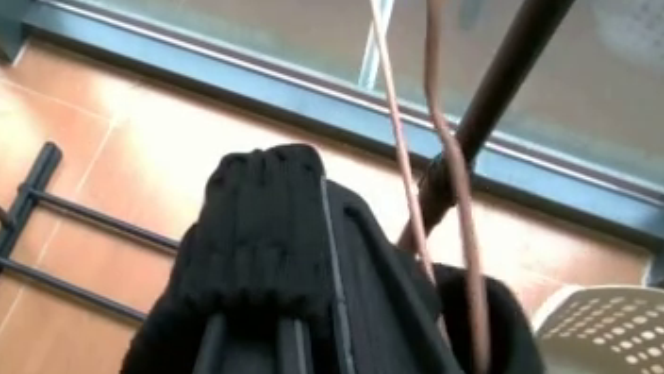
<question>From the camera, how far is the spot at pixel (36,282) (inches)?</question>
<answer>I'd estimate 46.1 in.</answer>
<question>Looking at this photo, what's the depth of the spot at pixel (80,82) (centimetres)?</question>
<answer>It's roughly 136.0 cm from the lens.</answer>
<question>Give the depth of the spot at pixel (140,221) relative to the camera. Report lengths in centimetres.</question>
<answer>Somewhere near 123.9 cm.</answer>
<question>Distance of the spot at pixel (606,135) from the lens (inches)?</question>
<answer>I'd say 48.4 in.</answer>
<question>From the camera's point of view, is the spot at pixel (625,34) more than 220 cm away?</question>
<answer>no</answer>
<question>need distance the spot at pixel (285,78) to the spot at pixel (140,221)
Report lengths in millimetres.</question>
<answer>Around 447 mm.</answer>
